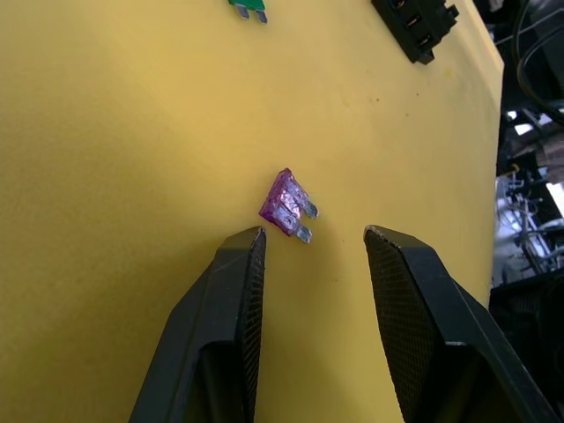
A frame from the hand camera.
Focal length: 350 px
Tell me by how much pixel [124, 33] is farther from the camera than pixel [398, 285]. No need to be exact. 24 millimetres
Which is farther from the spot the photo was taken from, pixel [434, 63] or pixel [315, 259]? pixel [434, 63]
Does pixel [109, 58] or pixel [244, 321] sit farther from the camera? pixel [109, 58]
